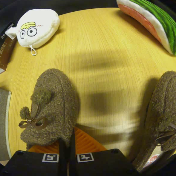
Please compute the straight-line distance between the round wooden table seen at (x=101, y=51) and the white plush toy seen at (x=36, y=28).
19.6 cm
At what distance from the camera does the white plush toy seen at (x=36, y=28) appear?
19.9 cm
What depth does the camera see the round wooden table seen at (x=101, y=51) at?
21.8 cm
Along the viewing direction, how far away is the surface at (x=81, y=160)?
5.7 cm
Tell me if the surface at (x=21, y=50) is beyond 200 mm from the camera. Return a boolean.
true
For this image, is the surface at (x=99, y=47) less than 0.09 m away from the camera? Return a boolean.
false
